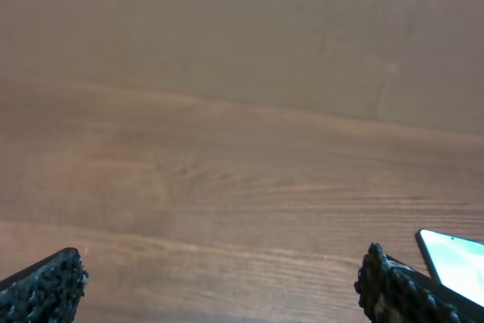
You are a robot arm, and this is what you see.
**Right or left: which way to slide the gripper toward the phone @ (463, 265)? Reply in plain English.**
The side of the gripper that the phone @ (463, 265) is on is the right.

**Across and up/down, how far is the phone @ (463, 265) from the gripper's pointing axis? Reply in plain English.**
To center the phone @ (463, 265) on the tool axis, the gripper moves 9.7 in to the right and 6.2 in down.

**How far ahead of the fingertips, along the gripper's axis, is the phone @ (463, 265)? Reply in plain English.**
For the fingertips to be even with the phone @ (463, 265), the arm must advance 6.0 in.

